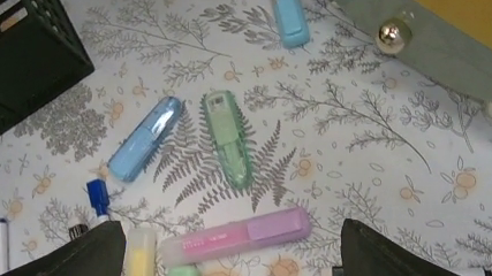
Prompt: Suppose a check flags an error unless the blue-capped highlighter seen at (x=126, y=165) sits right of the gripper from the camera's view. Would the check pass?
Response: no

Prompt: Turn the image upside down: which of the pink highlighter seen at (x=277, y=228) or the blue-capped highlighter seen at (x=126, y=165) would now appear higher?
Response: the pink highlighter

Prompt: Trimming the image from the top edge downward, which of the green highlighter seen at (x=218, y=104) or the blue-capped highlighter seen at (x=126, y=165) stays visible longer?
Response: the blue-capped highlighter

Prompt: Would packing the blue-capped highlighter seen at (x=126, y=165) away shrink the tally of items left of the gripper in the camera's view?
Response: yes

